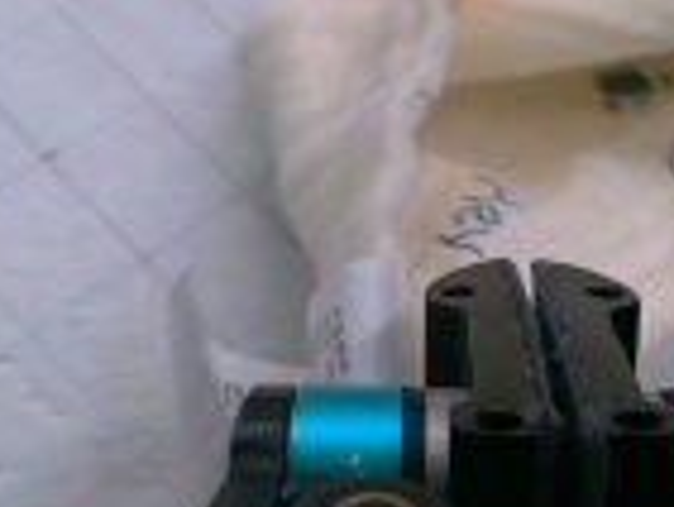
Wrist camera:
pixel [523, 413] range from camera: 79 mm.
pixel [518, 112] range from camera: 172 mm.
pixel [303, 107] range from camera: 157 mm.
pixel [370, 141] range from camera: 142 mm.
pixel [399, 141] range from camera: 139 mm.
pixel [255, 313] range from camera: 155 mm.
